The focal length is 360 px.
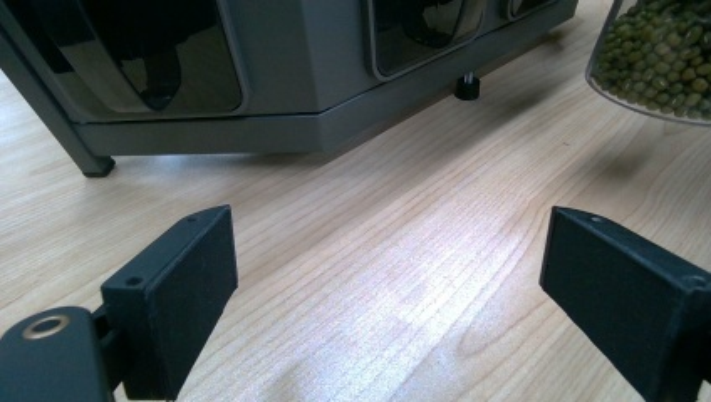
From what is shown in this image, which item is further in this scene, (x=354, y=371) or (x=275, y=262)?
(x=275, y=262)

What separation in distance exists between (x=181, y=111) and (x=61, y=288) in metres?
0.083

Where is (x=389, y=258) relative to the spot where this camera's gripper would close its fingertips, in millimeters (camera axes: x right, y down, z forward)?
(4, 16, 30)

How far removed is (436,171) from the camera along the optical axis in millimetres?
179

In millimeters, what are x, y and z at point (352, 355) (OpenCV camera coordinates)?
(0, 49, 116)

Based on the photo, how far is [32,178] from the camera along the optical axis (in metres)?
0.190

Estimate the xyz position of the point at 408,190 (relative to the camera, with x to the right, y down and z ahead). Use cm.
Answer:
(2.6, -0.5, 17.1)

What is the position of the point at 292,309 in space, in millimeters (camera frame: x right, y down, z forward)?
(-21, 38, 128)

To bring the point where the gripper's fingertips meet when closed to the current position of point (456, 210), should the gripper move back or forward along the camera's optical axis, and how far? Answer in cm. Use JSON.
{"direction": "forward", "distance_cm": 4.7}

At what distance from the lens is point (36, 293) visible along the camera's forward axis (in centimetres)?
13.7

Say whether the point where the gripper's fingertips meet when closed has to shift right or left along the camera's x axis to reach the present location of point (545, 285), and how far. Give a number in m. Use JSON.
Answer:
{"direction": "right", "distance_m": 0.039}

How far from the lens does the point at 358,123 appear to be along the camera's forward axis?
0.559 ft

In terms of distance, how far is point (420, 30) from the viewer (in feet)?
0.519

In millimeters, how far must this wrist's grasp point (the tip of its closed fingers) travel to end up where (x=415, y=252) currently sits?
37

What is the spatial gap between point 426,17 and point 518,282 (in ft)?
0.379

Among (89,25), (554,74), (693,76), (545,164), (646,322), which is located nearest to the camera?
(646,322)

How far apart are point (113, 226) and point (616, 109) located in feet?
0.909

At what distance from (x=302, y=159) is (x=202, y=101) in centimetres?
5.8

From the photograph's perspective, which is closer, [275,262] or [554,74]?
[275,262]

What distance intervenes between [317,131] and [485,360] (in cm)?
10.8

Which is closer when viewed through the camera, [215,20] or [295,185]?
[215,20]

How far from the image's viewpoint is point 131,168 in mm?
193

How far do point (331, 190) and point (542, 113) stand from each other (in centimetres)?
13.8

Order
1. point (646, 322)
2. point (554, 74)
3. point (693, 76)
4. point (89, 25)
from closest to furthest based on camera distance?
1. point (646, 322)
2. point (89, 25)
3. point (693, 76)
4. point (554, 74)

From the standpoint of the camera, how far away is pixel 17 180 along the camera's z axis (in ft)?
0.623

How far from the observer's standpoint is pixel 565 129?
0.660 ft

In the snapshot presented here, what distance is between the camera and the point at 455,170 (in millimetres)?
180
